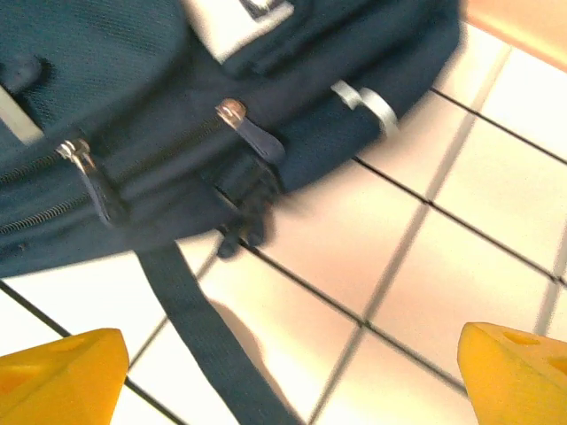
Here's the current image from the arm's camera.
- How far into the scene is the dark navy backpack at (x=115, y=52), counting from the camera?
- The estimated depth of the dark navy backpack at (x=115, y=52) from the camera is 0.166 m.
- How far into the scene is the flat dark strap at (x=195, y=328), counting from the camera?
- The estimated depth of the flat dark strap at (x=195, y=328) from the camera is 0.200 m.
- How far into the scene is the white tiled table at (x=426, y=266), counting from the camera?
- The estimated depth of the white tiled table at (x=426, y=266) from the camera is 0.231 m.
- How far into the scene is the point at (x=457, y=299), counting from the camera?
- The estimated depth of the point at (x=457, y=299) from the camera is 0.224 m.
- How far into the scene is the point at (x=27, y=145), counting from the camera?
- The estimated depth of the point at (x=27, y=145) from the camera is 0.156 m.
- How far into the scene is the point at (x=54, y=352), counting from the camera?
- The estimated depth of the point at (x=54, y=352) from the camera is 0.076 m.
